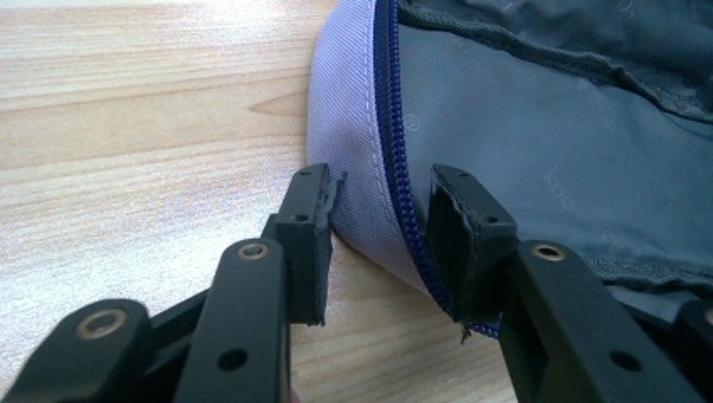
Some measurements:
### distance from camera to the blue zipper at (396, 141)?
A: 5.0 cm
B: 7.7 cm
B

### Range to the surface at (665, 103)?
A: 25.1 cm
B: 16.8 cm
B

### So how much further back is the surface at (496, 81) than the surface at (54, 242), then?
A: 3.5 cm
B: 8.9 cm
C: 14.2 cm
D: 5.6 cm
D

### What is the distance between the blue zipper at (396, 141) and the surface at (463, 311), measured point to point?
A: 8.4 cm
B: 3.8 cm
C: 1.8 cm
B

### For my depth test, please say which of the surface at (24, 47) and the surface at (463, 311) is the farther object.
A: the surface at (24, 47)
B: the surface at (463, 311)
A

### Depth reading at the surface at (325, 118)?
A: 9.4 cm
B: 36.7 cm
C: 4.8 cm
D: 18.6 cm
A

